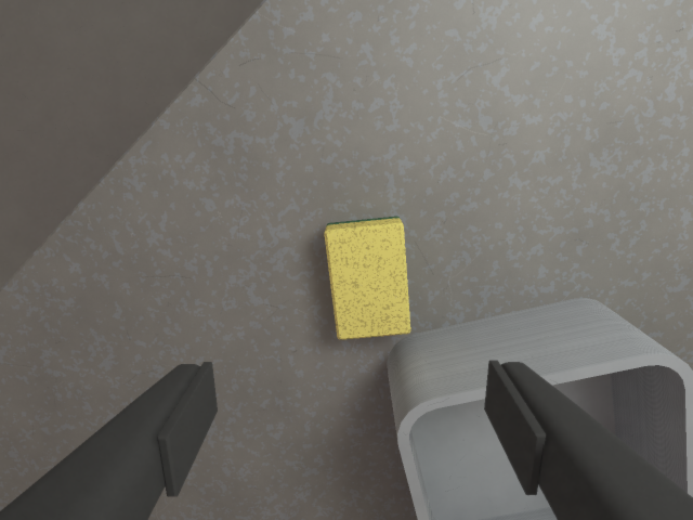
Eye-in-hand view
Estimate the camera's range to the bin at <559, 355>. Measure in millimetres. -> Around 276 millimeters.
In this picture, how far from the camera is the sponge at <368, 277> (millimetres)? -> Around 309 millimeters.
When you look at this photo, can you tell me which of the two, the surface at <487, 433> or the surface at <171, 138>, is positioned farther away from the camera that took it? -> The surface at <487, 433>.
What's the distance from my viewpoint to the surface at <640, 244> (millimetres)? -> Around 326 millimeters.
If I'm looking through this camera, how far away is the surface at <196, 265> (millimetres)? -> Around 336 millimeters.
Range to the surface at <66, 340> (millimetres)? -> Around 357 millimeters.
